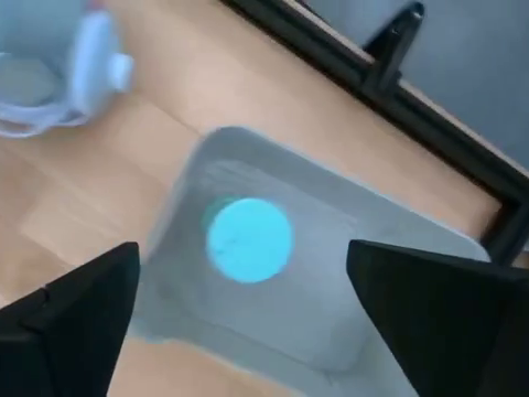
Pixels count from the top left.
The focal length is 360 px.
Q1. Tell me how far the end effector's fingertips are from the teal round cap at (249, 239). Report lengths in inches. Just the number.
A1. 3.0

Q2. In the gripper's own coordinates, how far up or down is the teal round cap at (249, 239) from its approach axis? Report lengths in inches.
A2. down 1.1

